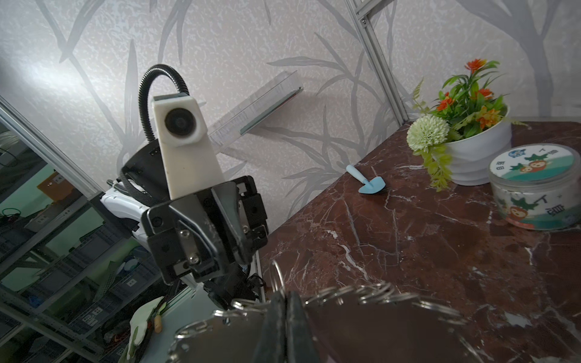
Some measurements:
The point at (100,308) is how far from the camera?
Looks like 1908 millimetres.
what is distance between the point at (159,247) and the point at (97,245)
Best guess: 2277 millimetres.
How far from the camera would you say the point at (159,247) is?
I'd estimate 171 millimetres.
